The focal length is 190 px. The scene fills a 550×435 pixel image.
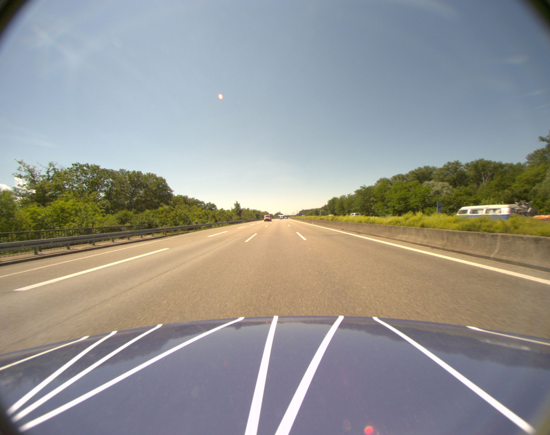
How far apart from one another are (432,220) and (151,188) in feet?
202

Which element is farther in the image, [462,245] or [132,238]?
[132,238]

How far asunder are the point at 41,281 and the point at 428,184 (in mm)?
69937

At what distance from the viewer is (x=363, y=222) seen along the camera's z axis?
16621 mm

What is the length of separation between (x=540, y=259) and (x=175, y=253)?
1278 cm

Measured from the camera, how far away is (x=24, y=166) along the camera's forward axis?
105 ft

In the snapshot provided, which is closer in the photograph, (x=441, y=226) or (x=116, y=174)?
(x=441, y=226)

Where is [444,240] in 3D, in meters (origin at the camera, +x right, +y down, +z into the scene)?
(7.08, 0.88, 8.13)

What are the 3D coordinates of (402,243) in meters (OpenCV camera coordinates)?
(6.95, 1.30, 10.62)

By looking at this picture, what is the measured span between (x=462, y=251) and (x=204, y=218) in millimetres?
34823

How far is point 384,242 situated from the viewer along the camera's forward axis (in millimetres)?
11023

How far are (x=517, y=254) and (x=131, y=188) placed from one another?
5907 cm

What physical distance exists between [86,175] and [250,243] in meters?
54.1

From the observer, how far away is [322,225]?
26.7 meters

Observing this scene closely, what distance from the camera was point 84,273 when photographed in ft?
20.5

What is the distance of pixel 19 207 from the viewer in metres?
14.9

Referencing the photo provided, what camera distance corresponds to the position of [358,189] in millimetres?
70277

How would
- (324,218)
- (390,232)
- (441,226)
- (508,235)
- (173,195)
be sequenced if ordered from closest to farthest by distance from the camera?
(508,235) → (441,226) → (390,232) → (324,218) → (173,195)

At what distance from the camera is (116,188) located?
44.9m

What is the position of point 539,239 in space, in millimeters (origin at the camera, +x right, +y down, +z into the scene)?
(7297, 562, 5352)

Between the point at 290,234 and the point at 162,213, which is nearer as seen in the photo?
the point at 290,234

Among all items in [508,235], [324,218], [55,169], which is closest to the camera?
[508,235]

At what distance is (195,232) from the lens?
2324 centimetres
